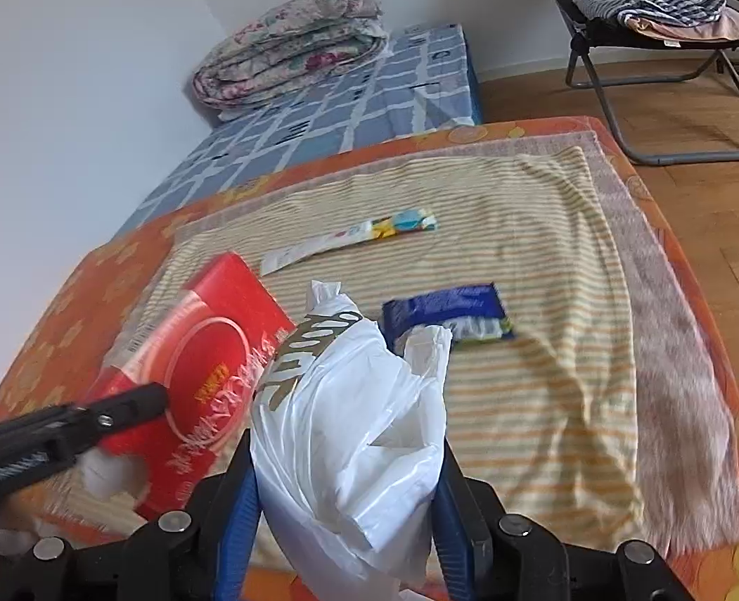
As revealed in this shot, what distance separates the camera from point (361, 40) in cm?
114.4

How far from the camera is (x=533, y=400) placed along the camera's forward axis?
24.2 cm

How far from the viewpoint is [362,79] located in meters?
1.056

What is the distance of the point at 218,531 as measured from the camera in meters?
0.065

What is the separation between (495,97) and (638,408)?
137.3 centimetres

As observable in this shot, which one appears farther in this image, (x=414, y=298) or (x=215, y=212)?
(x=215, y=212)

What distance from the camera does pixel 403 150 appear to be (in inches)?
22.60

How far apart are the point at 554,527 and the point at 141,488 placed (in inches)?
8.90

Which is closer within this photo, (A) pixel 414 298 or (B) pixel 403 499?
(B) pixel 403 499

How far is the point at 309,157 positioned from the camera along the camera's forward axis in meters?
0.723

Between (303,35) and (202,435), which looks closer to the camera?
(202,435)

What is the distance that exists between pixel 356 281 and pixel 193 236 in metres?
0.323

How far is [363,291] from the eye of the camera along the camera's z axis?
0.363 metres

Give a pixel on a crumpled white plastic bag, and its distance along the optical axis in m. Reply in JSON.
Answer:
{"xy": [356, 437], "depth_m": 0.089}

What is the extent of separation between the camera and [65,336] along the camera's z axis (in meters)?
0.593

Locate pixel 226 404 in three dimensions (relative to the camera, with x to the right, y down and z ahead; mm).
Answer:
(-86, 62, 246)

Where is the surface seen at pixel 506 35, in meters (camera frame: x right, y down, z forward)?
(0.512, -0.963, 1.306)

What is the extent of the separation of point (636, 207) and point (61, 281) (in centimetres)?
105.2
